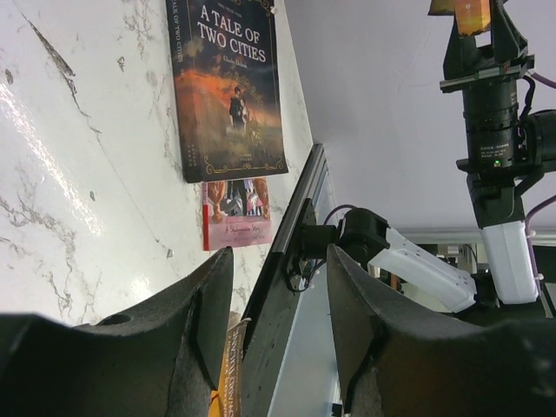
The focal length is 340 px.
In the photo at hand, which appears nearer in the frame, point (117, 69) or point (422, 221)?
point (117, 69)

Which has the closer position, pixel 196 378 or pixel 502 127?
pixel 196 378

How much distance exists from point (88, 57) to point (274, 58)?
238 mm

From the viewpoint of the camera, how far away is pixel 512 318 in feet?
1.741

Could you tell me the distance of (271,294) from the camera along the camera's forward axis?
0.496 metres

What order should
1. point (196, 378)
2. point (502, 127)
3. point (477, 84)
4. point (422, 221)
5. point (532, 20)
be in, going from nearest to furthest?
point (196, 378) < point (477, 84) < point (502, 127) < point (532, 20) < point (422, 221)

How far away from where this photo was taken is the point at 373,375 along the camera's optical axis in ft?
0.238

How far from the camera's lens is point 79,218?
0.700ft

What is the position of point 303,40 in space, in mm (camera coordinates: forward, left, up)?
(687, -42, 345)

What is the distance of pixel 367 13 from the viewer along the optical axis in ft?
2.086

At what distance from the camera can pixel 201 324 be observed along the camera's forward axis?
88 millimetres

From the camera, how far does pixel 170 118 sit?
0.301 meters

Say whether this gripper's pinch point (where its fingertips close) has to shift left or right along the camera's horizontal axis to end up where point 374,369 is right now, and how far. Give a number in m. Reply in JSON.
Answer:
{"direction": "right", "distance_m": 0.021}

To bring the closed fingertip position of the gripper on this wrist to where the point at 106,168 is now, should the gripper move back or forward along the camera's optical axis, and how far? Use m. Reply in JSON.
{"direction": "forward", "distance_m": 0.085}

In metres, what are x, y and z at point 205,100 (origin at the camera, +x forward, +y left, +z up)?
(0.313, 0.072, 0.101)

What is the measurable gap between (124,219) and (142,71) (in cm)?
11.9

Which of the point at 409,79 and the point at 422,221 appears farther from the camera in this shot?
the point at 422,221

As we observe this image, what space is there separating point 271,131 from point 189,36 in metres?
0.141

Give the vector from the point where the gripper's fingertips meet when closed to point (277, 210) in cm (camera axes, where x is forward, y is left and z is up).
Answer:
(39.3, 0.7, 1.8)

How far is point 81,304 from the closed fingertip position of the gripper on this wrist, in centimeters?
14.7

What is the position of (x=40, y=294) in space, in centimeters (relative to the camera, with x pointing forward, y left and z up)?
(18.9, 13.7, -4.7)

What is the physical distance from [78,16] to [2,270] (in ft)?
0.536

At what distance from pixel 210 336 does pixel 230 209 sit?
0.944 feet

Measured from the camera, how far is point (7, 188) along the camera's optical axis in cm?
17.5

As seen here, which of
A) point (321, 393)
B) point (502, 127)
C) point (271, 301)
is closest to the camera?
point (502, 127)

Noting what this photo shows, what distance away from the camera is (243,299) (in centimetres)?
42.2

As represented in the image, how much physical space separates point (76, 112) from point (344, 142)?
0.673 m
